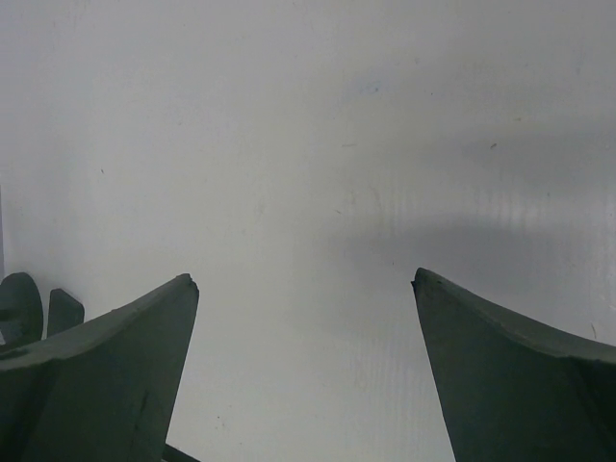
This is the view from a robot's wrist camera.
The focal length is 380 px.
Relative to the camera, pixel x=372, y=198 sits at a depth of 0.232 metres.
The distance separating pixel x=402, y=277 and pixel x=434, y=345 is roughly 0.097 metres.
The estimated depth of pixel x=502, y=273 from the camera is 0.193 metres.
